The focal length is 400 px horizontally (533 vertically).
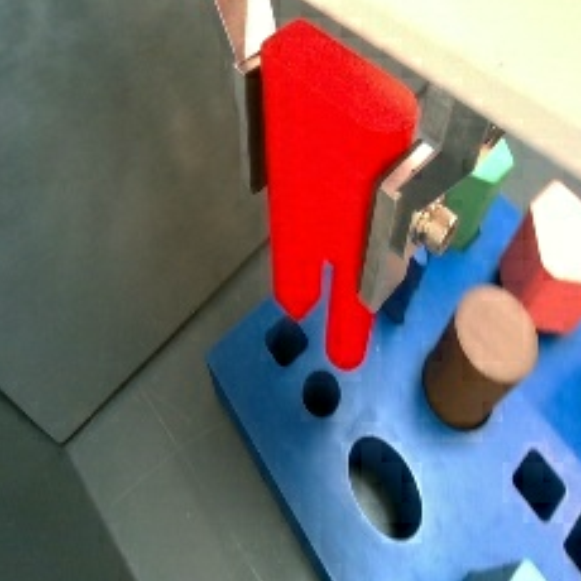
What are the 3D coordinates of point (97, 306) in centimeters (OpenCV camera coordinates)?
(-12.8, 0.8, 26.2)

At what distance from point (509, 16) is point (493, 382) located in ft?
0.483

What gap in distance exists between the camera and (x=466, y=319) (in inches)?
7.64

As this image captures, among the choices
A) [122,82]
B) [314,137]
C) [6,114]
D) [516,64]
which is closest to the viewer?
[516,64]

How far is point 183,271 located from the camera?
29.1cm

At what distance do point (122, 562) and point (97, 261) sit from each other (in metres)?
0.142

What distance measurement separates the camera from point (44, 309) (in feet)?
0.807

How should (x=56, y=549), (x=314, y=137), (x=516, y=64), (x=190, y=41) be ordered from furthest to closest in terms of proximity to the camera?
(x=190, y=41), (x=56, y=549), (x=314, y=137), (x=516, y=64)

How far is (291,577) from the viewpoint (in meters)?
0.234

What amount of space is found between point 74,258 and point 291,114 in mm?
186

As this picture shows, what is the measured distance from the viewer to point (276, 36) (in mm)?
133

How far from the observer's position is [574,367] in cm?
24.0

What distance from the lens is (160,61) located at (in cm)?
27.1

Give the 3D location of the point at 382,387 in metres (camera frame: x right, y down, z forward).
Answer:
(0.054, 0.043, 0.232)

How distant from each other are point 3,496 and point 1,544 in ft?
0.078

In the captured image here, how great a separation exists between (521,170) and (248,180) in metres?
0.326

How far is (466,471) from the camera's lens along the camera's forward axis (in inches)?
8.38

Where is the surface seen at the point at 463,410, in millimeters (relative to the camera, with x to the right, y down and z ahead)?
(92, 48, 207)

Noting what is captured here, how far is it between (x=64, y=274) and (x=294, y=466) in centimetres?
17.0

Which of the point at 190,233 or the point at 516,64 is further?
the point at 190,233

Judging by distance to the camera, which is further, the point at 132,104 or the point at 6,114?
the point at 132,104

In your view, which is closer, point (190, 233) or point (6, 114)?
point (6, 114)

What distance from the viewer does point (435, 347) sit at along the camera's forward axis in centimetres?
22.0
